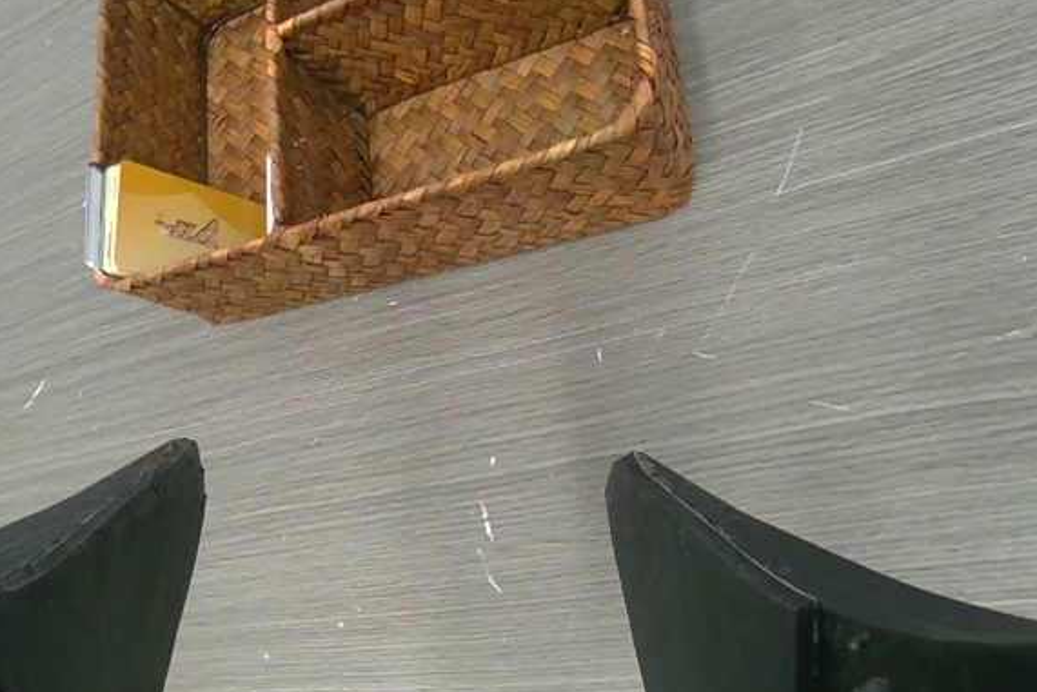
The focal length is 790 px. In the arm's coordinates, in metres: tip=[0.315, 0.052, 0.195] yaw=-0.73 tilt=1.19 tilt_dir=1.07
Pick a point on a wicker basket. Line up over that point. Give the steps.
Wicker basket: pixel (440, 66)
Spot straight below the gripper: (640, 517)
Offset right in the image: about -0.073 m
Offset up in the image: about 0.208 m
Image right, in the arm's axes = (cos(yaw), sin(yaw)) = (cos(-0.73), sin(-0.73)) = (0.745, -0.667)
Image up, in the arm's axes = (-sin(yaw), cos(yaw)) = (0.667, 0.745)
Move = offset right * image right + offset up * image up = -0.073 * (0.745, -0.667) + 0.208 * (0.667, 0.745) = (0.084, 0.204) m
New position = tip + move = (0.315, 0.052) + (0.084, 0.204) = (0.399, 0.256) m
Length of the move = sqrt(0.084^2 + 0.204^2) = 0.221 m
Lined up before the move (within 0.02 m)? 0.221 >= 0.02, so no
